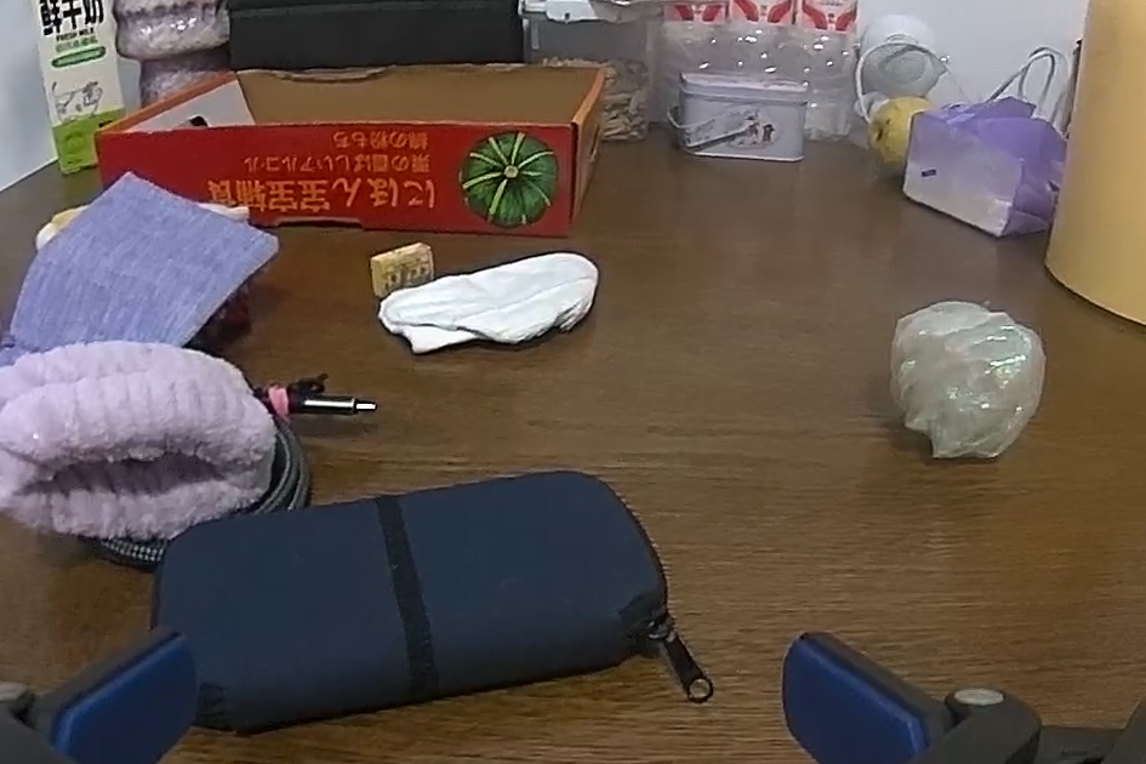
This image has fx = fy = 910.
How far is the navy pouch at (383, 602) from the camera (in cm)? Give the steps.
True span: about 13.8 cm
Opposite edges: (154, 619), (664, 583)
Span in the image = sqrt((664 - 154)^2 + (619 - 583)^2) = 511 px
Depth = focal length * true span / span in the image = 910 * 13.8 / 511 = 24.6 cm
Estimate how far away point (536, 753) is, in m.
0.218
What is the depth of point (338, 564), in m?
0.241
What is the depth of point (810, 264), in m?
0.497
